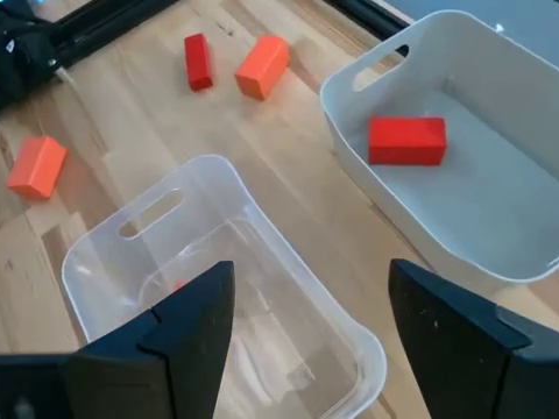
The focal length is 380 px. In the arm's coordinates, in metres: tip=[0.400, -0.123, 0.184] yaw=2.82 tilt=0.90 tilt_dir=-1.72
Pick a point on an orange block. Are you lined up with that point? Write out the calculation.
Orange block: at (262, 69)
Where the gripper would land if it went straight down: (351, 365)
Gap right in the picture ≈ -0.061 m
Gap up in the picture ≈ 0.276 m
Picture right, in the arm's axes = (cos(yaw), sin(yaw)) = (cos(2.82), sin(2.82)) = (-0.949, 0.316)
Picture up, in the arm's axes = (-sin(yaw), cos(yaw)) = (-0.316, -0.949)
Move = gap right · picture right + gap up · picture up = -0.061 · (-0.949, 0.316) + 0.276 · (-0.316, -0.949) = (-0.029, -0.281) m
New position = tip + move = (0.400, -0.123) + (-0.029, -0.281) = (0.371, -0.404) m
Distance to move = √((-0.029)² + (-0.281)²) = 0.282 m
Lined up (within 0.02 m)? 0.282 ≥ 0.02, so no
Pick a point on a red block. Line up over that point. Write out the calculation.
Red block: at (407, 139)
Where the gripper would land if it went straight down: (351, 365)
Gap right in the picture ≈ 0.062 m
Gap up in the picture ≈ 0.165 m
Picture right, in the arm's axes = (cos(yaw), sin(yaw)) = (cos(2.82), sin(2.82)) = (-0.949, 0.316)
Picture up, in the arm's axes = (-sin(yaw), cos(yaw)) = (-0.316, -0.949)
Move = gap right · picture right + gap up · picture up = 0.062 · (-0.949, 0.316) + 0.165 · (-0.316, -0.949) = (-0.111, -0.137) m
New position = tip + move = (0.400, -0.123) + (-0.111, -0.137) = (0.289, -0.260) m
Distance to move = √((-0.111)² + (-0.137)²) = 0.176 m
Lined up to begin with (within 0.02 m)? 0.176 ≥ 0.02, so no
